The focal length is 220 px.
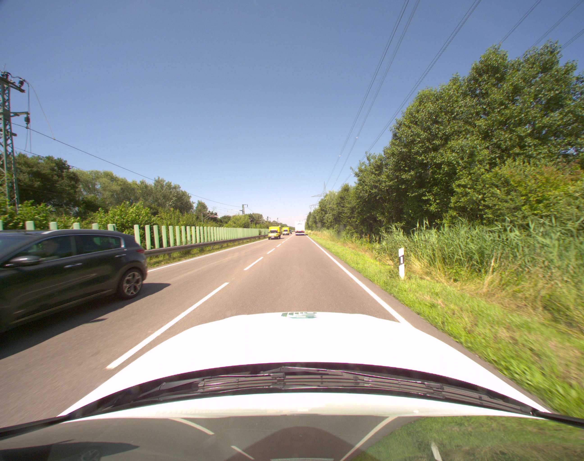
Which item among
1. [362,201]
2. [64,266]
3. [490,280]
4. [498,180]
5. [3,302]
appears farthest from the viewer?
[362,201]

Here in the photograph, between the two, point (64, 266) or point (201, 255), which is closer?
point (64, 266)

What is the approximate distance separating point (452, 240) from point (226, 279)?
723 cm

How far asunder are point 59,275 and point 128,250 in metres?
1.65

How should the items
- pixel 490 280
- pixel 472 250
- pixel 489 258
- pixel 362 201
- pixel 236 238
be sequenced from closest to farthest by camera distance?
pixel 490 280, pixel 489 258, pixel 472 250, pixel 362 201, pixel 236 238

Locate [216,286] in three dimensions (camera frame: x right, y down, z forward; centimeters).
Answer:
(-220, 157, 604)

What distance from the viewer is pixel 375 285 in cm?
590

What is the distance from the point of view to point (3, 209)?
8615mm

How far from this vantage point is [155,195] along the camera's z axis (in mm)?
65527

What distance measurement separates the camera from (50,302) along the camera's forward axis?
348 cm

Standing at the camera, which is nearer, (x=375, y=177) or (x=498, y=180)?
(x=498, y=180)

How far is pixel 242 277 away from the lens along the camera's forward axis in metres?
7.18

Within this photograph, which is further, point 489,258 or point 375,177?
point 375,177

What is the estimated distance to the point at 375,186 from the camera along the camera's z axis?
16.5 metres

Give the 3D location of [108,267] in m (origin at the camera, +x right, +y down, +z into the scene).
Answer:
(-3.94, 0.80, 4.58)

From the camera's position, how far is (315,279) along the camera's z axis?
6738 mm

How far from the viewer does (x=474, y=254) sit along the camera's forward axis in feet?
20.6

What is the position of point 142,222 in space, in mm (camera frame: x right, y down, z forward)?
(-10000, -410, 14182)

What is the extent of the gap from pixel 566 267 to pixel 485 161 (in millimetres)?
5868

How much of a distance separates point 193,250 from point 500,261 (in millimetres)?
16530

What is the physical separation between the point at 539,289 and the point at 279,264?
7.79 metres

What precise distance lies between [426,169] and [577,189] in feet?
16.5

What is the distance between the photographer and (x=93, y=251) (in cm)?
425
